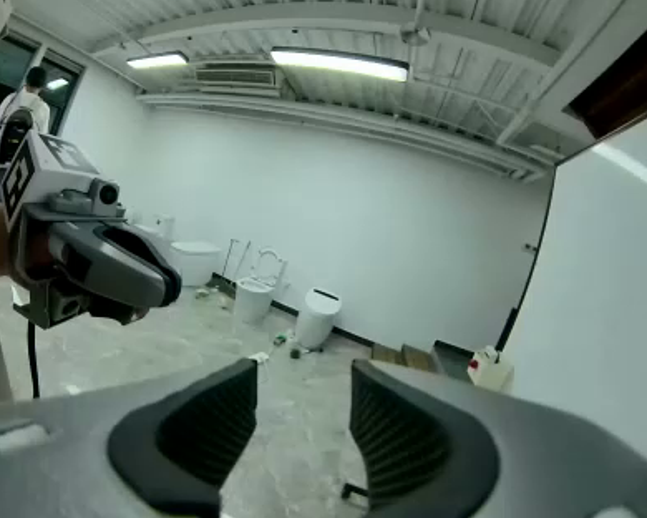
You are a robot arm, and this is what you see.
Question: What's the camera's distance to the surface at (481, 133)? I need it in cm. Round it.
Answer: 244cm

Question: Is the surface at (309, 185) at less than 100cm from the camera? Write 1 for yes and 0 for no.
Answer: 0

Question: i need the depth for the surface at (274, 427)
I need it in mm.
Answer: 1347mm

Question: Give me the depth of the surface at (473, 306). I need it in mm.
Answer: 2754mm

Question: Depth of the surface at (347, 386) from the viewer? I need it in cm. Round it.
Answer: 206cm

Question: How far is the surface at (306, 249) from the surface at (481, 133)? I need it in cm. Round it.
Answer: 253cm

